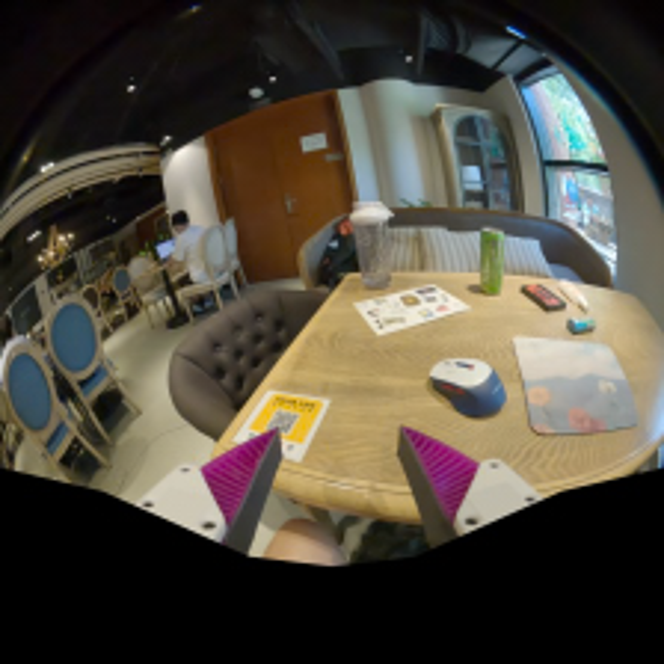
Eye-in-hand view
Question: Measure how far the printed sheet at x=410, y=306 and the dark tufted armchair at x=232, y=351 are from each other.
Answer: 53.2cm.

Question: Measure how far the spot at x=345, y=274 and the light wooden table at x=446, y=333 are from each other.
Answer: 101.9cm.

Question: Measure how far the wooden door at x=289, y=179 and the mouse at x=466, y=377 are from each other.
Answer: 338.2cm.

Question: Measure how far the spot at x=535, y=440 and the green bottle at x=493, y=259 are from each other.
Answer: 42.0cm.

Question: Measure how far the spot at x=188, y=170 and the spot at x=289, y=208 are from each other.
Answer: 184.7cm.

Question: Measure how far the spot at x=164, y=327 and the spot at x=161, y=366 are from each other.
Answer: 104.9cm.

